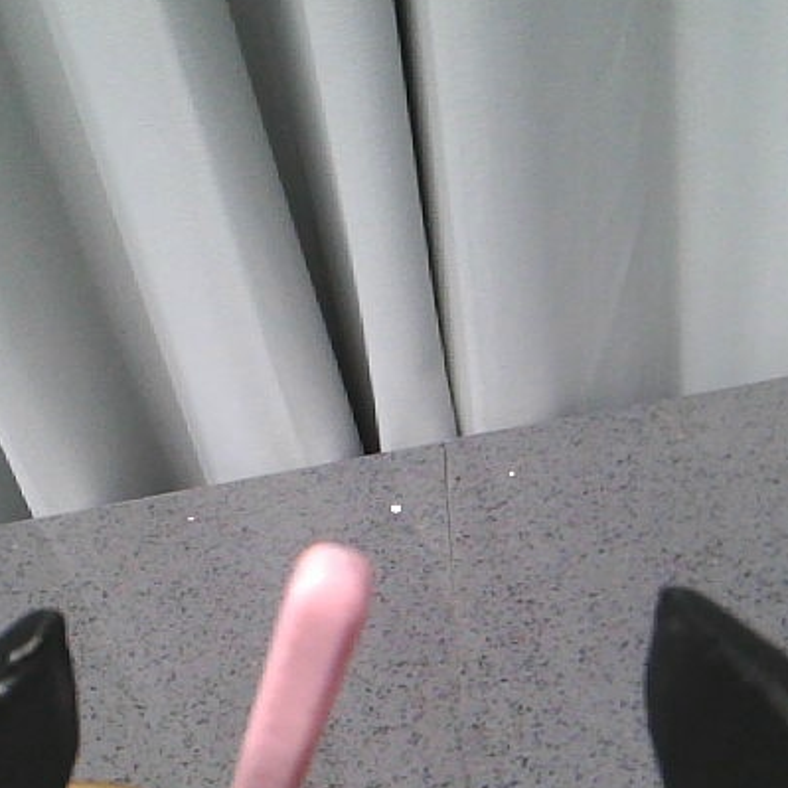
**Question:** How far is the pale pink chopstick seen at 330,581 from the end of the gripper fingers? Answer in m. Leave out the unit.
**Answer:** 0.031

